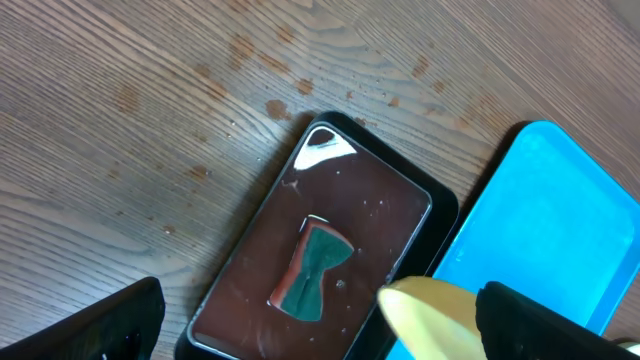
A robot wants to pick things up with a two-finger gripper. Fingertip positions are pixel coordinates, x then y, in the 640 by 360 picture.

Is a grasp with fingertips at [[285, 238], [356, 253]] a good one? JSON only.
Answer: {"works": true}

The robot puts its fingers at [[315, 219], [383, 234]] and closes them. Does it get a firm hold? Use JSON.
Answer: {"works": false, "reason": "finger_hits_object"}

